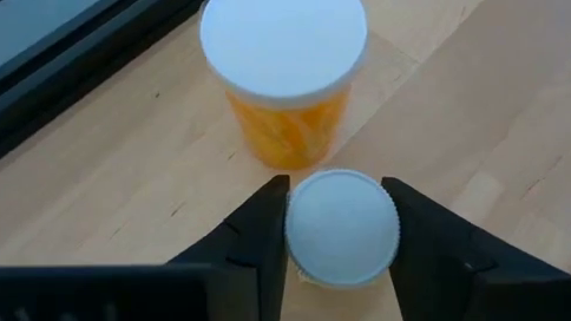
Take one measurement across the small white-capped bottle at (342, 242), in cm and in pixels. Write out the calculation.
Real size ~ 2.6 cm
Endpoints: (342, 169), (342, 288)
Apparent size = 288 - 169 = 119 px
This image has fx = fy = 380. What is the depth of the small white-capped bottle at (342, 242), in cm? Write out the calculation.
Depth = focal length * real size / apparent size = 380 * 2.6 / 119 = 8.3 cm
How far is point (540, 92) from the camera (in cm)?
17.3
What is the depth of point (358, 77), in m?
0.175
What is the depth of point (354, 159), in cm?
15.8
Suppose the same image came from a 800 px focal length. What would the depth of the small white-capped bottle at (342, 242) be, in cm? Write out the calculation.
Depth = focal length * real size / apparent size = 800 * 2.6 / 119 = 17.5 cm
